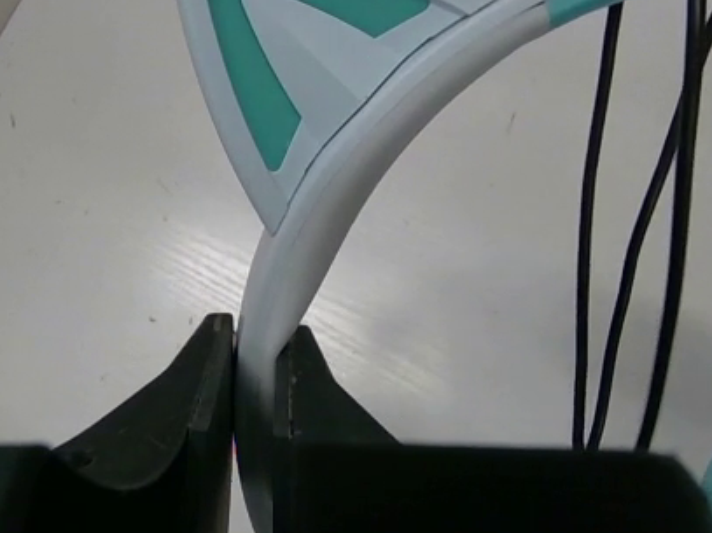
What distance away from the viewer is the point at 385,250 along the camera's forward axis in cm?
44.0

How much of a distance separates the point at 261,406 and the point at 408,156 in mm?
346

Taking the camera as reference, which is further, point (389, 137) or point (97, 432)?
point (389, 137)

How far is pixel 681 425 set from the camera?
16.24 inches

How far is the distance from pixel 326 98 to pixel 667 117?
39.8 centimetres

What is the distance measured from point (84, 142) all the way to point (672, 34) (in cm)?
39.8

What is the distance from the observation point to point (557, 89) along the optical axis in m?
0.455

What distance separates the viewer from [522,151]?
0.449 m

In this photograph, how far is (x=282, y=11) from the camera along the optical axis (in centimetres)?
10.6

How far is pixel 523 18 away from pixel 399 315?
1.086 ft

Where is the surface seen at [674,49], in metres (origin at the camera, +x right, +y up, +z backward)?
(0.202, 0.139, -0.457)

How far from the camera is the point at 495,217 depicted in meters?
0.441

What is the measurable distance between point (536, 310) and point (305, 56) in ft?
1.137

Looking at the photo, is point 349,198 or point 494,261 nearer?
point 349,198

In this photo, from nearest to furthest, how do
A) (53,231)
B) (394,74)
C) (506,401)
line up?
(394,74) < (506,401) < (53,231)

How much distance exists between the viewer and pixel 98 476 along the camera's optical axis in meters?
0.067

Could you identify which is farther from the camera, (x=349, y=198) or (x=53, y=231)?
(x=53, y=231)

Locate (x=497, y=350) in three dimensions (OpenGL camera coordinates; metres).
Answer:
(0.084, -0.051, -0.426)

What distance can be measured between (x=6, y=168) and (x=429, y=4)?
0.442m

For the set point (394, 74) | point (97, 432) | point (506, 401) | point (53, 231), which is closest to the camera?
point (97, 432)

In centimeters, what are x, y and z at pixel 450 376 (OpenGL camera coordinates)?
(5.6, -6.6, -42.4)

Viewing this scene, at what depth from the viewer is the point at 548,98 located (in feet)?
1.492

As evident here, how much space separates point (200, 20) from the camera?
0.105 metres
